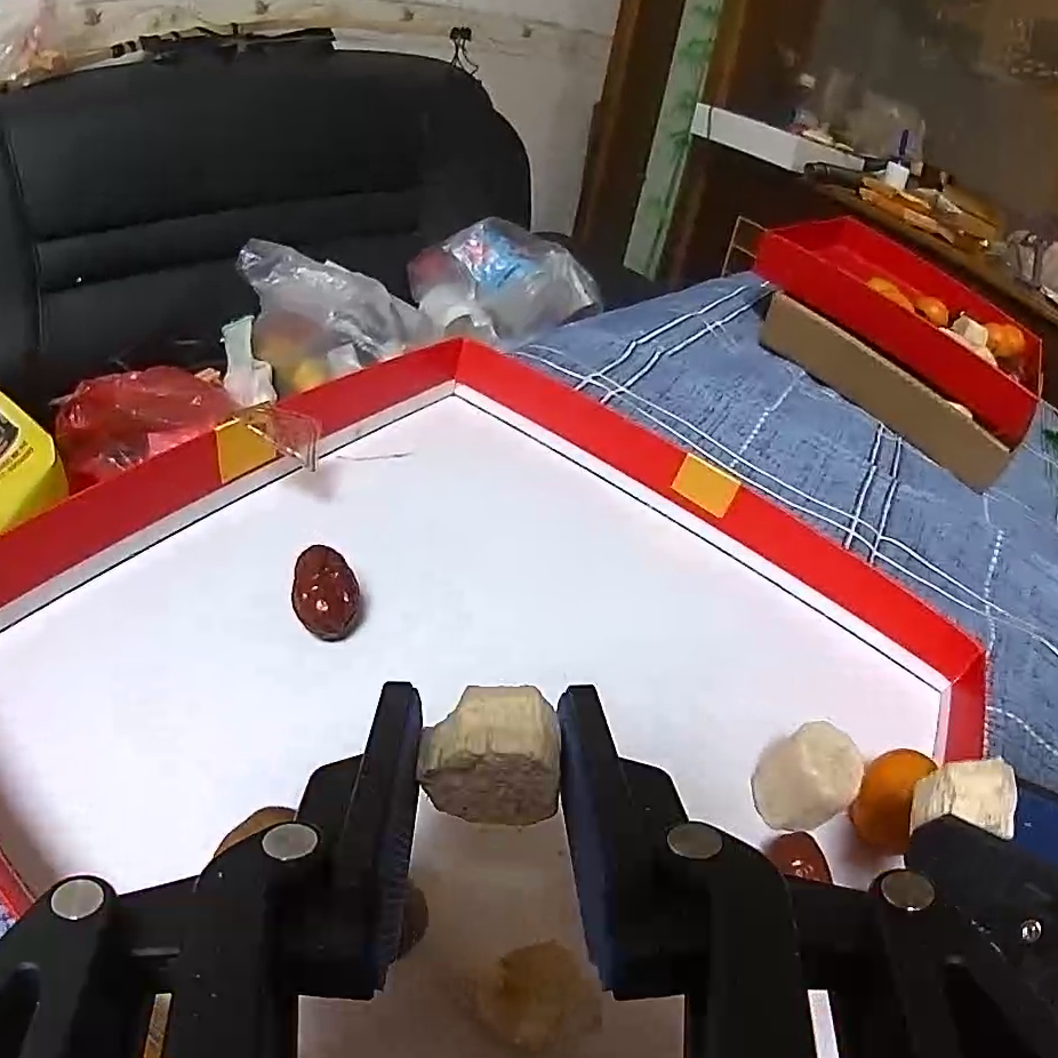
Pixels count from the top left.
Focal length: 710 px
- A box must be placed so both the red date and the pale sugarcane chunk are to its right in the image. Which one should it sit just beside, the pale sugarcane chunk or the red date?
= the red date
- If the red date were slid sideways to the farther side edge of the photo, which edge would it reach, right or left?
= right
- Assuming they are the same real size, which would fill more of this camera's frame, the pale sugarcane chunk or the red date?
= the pale sugarcane chunk
